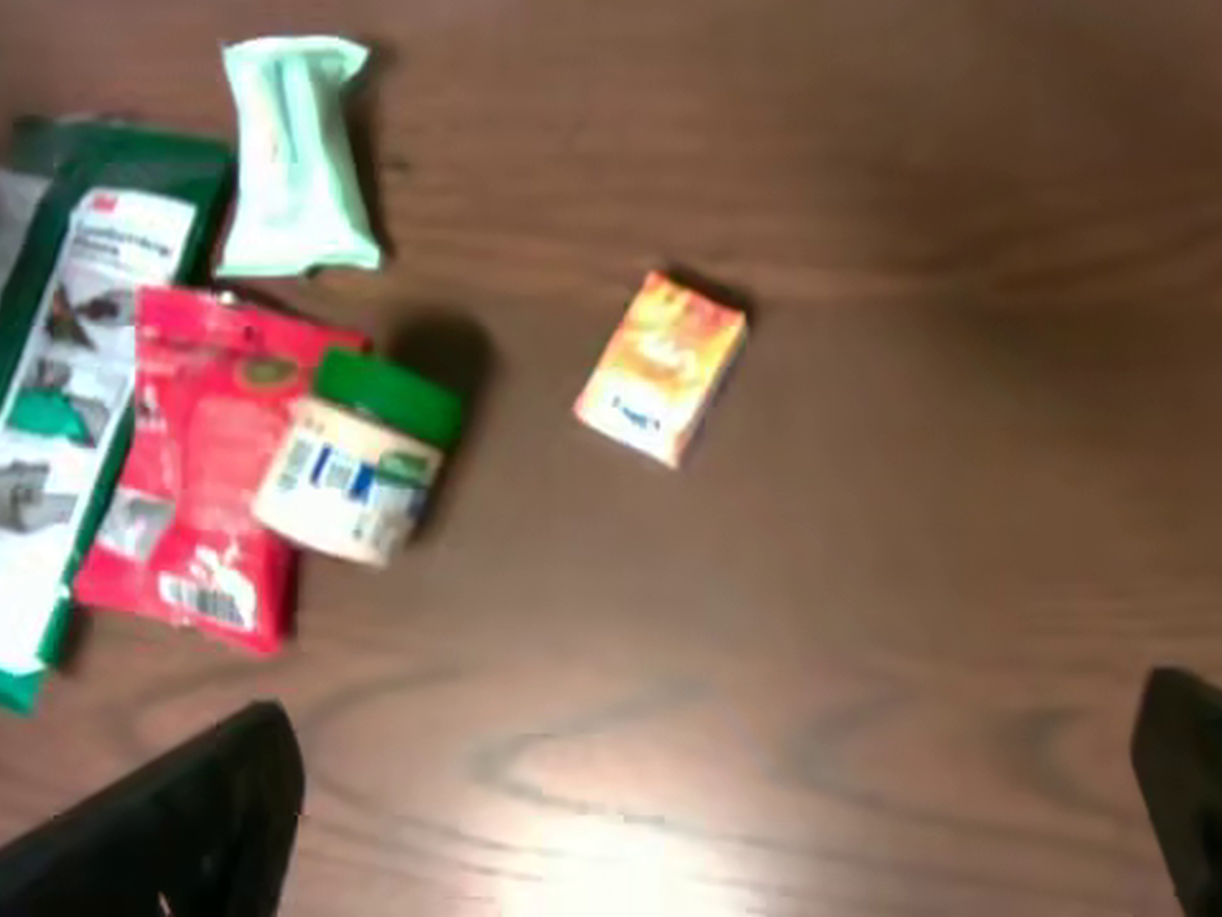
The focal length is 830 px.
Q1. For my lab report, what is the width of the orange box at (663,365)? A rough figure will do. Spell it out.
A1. Two inches.

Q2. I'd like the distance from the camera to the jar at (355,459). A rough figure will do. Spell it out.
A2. Thirteen inches.

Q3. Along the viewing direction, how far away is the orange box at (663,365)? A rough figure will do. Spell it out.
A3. Fourteen inches.

